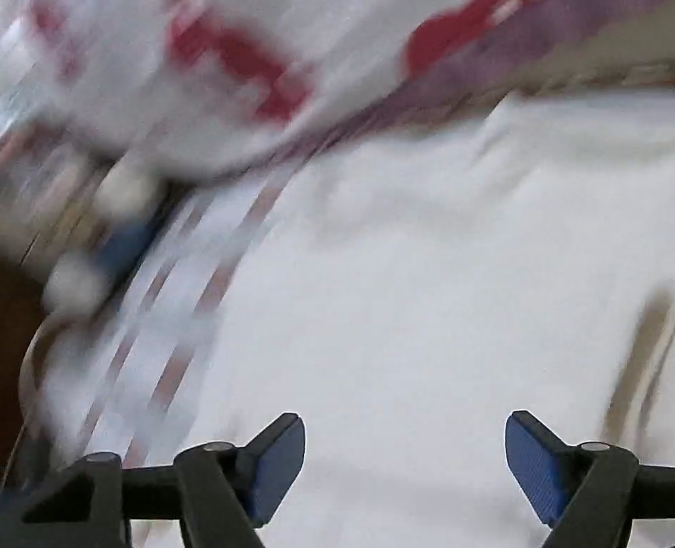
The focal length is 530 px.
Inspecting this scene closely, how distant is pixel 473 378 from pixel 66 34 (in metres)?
0.87

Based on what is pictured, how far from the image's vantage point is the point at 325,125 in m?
0.65

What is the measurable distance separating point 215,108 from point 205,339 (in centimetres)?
35.0

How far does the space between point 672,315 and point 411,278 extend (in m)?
0.19

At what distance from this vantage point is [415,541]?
26.2cm

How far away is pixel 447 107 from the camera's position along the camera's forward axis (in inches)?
20.36

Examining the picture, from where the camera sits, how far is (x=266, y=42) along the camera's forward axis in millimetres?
564

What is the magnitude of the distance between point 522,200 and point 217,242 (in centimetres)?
50.8

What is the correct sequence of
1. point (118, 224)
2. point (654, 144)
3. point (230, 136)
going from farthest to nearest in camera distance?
point (118, 224) > point (230, 136) > point (654, 144)

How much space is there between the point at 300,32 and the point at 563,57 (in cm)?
27.4

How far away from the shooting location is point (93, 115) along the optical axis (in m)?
0.94

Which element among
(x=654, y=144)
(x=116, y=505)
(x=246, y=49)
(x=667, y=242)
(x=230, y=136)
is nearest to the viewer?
(x=116, y=505)

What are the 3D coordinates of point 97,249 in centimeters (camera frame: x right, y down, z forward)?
(-46.6, -5.2, 95.5)

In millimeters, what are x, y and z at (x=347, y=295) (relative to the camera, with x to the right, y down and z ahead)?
(7, 16, 400)

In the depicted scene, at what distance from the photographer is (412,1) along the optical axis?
419 mm

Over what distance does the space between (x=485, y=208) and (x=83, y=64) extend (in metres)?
0.79

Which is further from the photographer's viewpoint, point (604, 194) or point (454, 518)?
point (604, 194)

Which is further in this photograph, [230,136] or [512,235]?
[230,136]

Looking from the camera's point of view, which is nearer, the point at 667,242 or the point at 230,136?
the point at 667,242

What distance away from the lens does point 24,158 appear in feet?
2.99

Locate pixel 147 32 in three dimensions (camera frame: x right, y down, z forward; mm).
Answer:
(-266, -329, 642)

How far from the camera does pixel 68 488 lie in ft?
0.26

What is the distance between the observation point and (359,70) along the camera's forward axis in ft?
1.75
